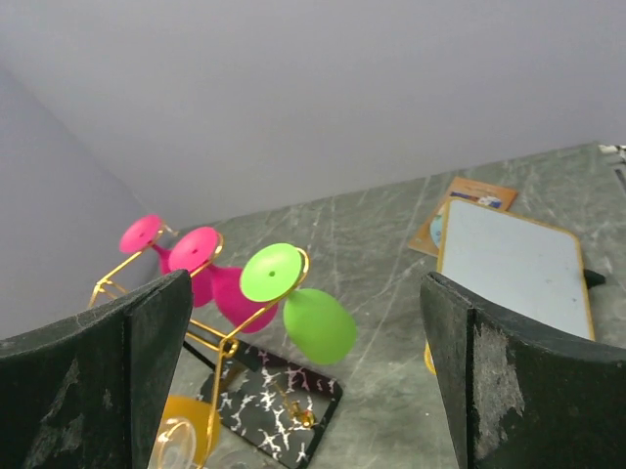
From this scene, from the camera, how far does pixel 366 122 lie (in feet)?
2.664

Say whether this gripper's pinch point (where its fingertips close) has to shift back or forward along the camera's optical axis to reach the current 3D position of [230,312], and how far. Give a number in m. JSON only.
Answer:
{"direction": "forward", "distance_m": 0.409}

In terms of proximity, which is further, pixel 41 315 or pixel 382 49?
pixel 41 315

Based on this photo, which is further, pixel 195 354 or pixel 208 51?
pixel 208 51

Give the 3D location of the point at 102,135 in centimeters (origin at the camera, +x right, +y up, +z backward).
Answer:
(-55.7, 24.6, -97.3)

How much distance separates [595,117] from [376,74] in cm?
41.7

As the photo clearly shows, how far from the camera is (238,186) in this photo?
1.026m

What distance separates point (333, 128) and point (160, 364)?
768 millimetres

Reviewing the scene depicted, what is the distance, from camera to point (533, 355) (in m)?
0.069

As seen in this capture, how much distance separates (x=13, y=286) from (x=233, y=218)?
529 mm

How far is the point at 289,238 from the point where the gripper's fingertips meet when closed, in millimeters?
795

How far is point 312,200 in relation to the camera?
100.8 cm

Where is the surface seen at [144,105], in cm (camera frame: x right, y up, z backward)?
(-40.6, 29.2, -88.0)

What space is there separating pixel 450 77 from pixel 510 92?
114 millimetres

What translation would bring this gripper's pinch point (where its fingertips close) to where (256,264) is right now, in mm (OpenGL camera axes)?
(-69, -20, -289)

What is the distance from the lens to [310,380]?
62.8cm

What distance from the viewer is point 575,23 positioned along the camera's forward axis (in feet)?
1.972

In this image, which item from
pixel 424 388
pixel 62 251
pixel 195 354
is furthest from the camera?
pixel 62 251

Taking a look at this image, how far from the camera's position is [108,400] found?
92 millimetres

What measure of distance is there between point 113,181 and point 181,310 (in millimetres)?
1087

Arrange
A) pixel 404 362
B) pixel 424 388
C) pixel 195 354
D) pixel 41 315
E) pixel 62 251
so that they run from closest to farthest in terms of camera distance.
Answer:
1. pixel 424 388
2. pixel 404 362
3. pixel 195 354
4. pixel 41 315
5. pixel 62 251

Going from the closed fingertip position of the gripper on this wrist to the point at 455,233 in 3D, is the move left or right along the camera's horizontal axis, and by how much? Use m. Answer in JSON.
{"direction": "right", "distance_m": 0.202}

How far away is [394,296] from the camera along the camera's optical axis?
0.695 m

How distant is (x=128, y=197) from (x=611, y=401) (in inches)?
47.94

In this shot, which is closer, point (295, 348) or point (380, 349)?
point (380, 349)

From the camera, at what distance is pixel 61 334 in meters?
0.085

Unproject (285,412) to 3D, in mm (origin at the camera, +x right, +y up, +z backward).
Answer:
(-56, -287, -607)
